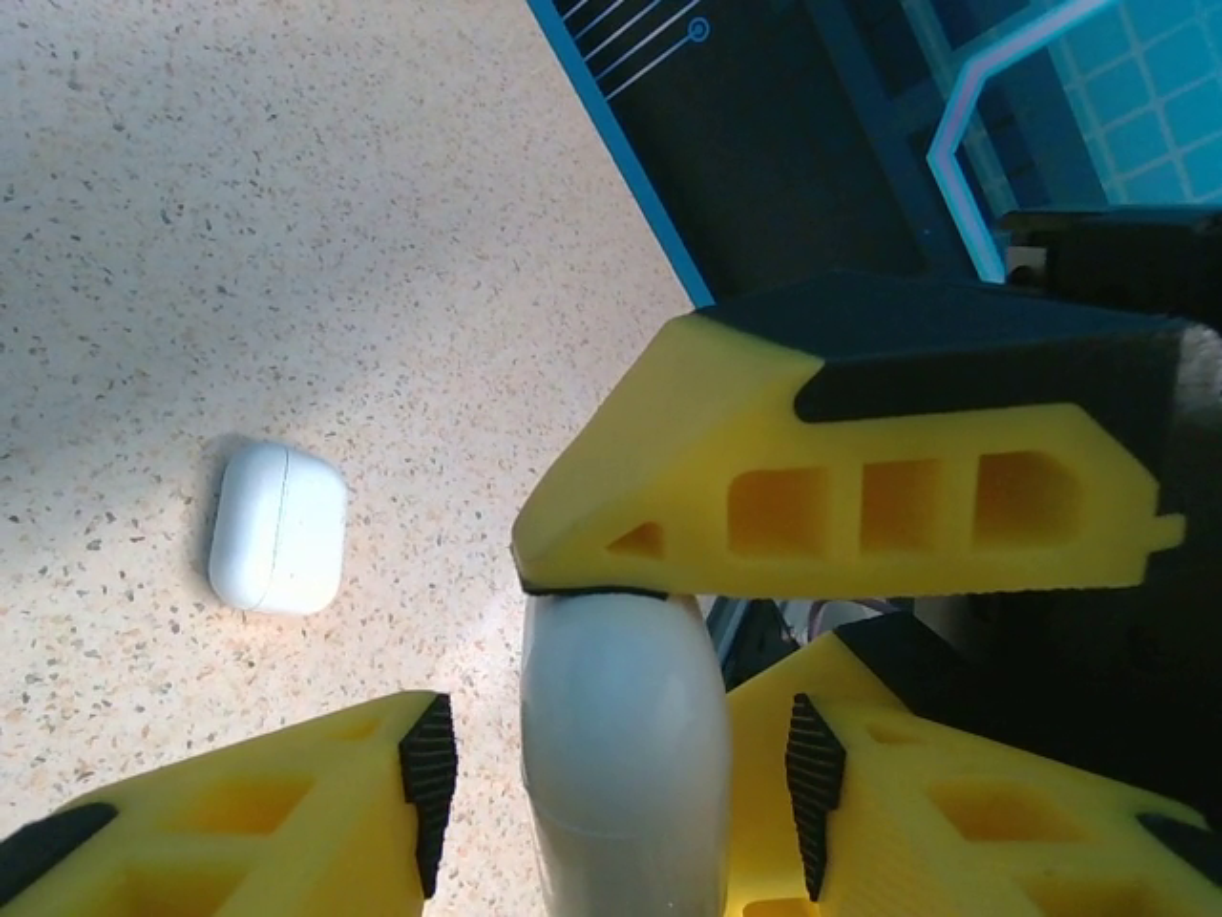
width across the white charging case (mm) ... 41
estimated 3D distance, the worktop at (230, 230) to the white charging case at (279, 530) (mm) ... 132
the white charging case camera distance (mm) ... 250
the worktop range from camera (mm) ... 297
